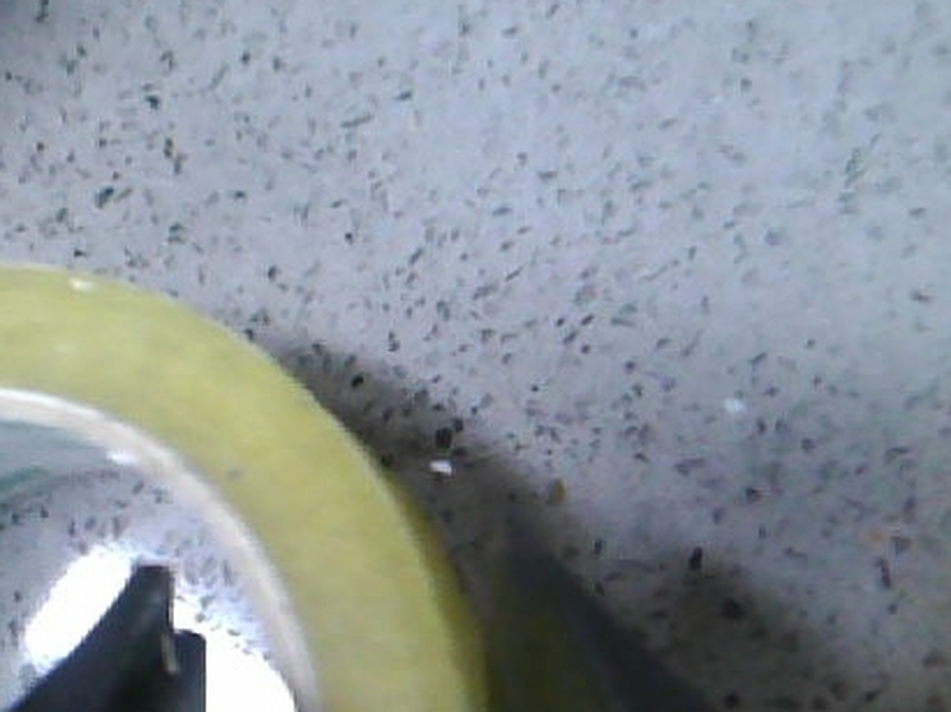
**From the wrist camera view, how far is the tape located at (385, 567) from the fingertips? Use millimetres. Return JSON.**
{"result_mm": 9}

